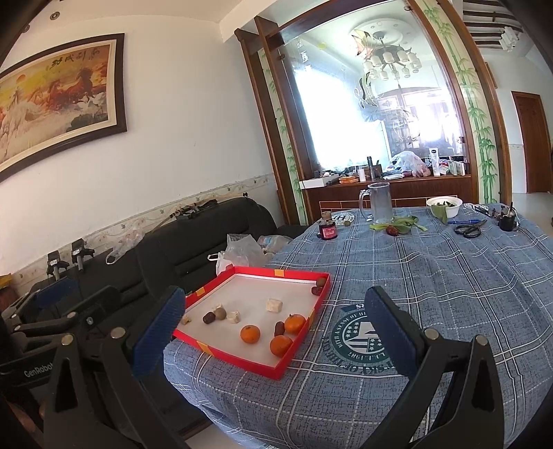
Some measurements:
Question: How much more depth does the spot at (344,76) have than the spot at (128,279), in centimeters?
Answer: Roughly 25.5 cm.

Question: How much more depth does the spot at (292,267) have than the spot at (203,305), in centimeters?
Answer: Roughly 13.3 cm.

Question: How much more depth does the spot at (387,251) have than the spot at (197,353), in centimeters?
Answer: Roughly 21.7 cm.

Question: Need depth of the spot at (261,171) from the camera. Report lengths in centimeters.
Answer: Roughly 196.0 cm.

